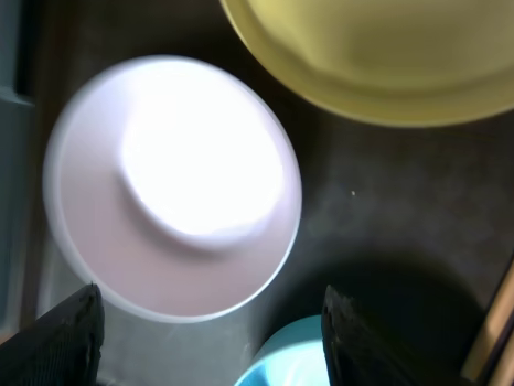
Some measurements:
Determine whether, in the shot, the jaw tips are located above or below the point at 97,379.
above
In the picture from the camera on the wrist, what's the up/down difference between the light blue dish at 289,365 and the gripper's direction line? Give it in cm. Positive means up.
-11.2
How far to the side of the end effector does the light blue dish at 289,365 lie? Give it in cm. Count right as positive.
4.7
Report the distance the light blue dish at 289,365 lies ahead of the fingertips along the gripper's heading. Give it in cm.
7.5
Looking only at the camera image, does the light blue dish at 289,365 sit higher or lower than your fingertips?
lower
